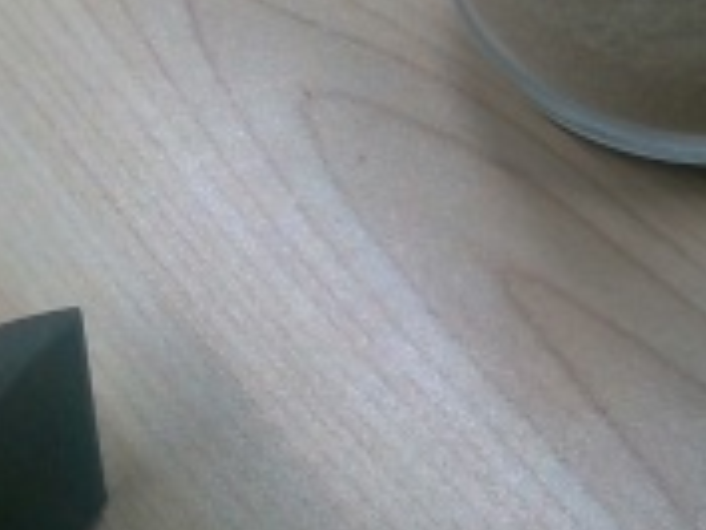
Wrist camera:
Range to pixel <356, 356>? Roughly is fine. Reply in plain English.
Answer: Estimated at 83mm.
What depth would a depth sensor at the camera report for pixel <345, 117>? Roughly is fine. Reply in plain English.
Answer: Approximately 97mm.
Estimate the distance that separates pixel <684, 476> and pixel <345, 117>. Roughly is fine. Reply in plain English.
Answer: About 52mm, straight-line.
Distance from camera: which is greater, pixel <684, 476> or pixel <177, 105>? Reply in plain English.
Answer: Pixel <177, 105> is the more distant one.
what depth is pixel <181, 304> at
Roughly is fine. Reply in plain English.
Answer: Pixel <181, 304> sits about 87mm away.
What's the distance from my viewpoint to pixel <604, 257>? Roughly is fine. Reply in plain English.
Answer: That's 86mm.
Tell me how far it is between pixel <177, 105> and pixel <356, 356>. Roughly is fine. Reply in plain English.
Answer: approx 37mm
